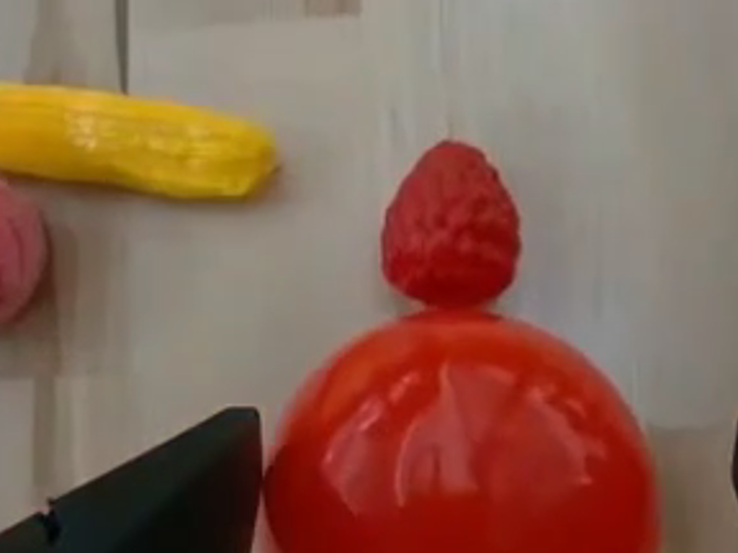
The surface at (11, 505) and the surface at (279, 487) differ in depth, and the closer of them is the surface at (279, 487).
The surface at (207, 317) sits 15 centimetres from the camera.
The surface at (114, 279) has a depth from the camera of 15 centimetres.
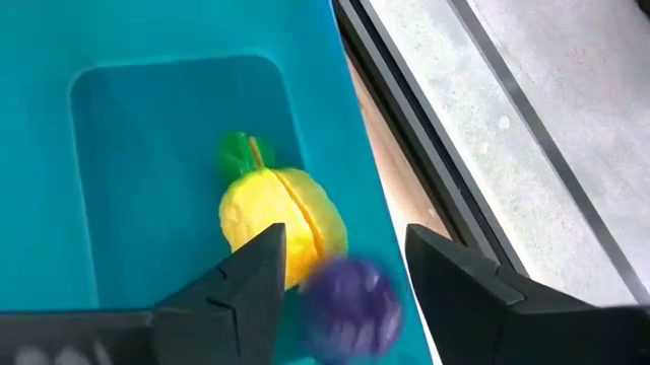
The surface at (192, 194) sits 16 centimetres from the camera.
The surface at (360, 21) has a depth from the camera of 19 centimetres.
